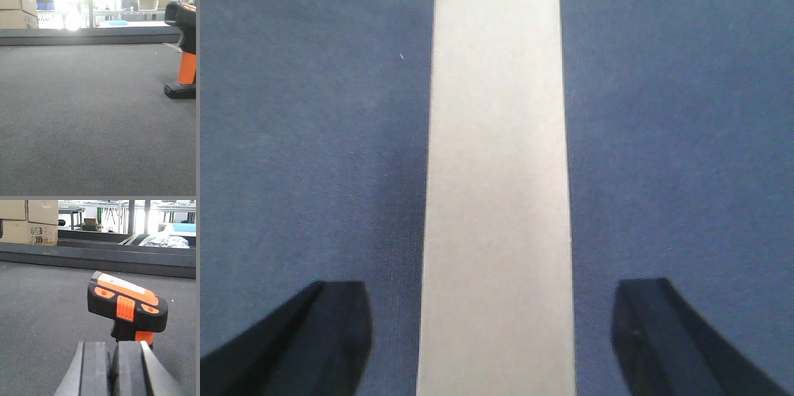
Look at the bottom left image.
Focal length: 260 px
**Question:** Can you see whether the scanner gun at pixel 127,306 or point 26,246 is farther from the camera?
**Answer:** Point 26,246

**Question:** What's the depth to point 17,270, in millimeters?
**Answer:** 977 mm

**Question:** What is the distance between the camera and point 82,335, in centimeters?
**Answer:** 55.1 cm

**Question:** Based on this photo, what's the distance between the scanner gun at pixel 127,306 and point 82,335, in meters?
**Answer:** 0.258 m

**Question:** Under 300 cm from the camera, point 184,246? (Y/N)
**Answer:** Y

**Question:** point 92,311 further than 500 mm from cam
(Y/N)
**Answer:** N

